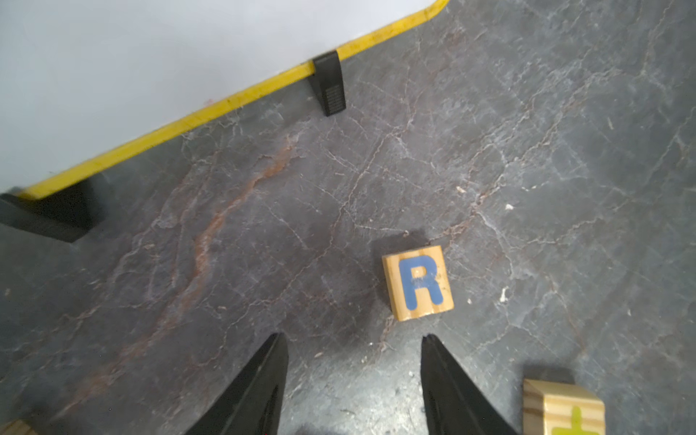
Checking: how far is pixel [438, 323] from my camera right now? Tell me briefly.
Roughly 0.133 m.
Where along the depth axis is pixel [240, 154], counting from the camera? Answer in a sentence.
The depth is 0.141 m.
What depth would a depth sensor at the camera report for pixel [352, 318]? Tell me briefly.
Roughly 0.131 m.
Can you tell how far the mat at [546, 150] is from the camera? Answer in a sentence.
It's roughly 0.150 m from the lens.
